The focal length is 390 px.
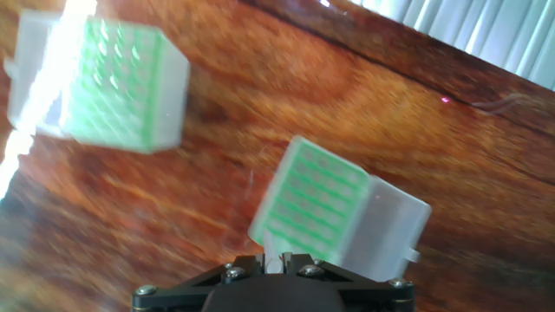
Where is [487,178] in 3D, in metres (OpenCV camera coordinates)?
(0.307, 0.039, 0.582)

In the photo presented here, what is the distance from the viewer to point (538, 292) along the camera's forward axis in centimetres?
60.0

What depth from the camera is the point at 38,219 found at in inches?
21.55

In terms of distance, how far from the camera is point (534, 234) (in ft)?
1.943

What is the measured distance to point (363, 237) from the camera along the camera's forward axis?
0.561 m

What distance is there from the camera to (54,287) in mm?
555

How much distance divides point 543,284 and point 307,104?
455 mm

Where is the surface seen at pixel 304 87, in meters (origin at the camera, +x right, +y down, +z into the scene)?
(0.035, -0.093, 0.556)

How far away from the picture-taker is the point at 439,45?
0.563m

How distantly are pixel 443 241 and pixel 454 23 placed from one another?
31.7 centimetres

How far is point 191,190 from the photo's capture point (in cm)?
55.7

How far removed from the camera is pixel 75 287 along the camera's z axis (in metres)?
0.557

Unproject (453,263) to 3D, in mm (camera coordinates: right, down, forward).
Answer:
(260, 167, 588)

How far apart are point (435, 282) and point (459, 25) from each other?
378mm

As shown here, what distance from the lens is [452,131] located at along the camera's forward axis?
0.573 meters

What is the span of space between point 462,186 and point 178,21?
471 mm

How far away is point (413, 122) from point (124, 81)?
390 millimetres

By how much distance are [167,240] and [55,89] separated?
0.256 meters
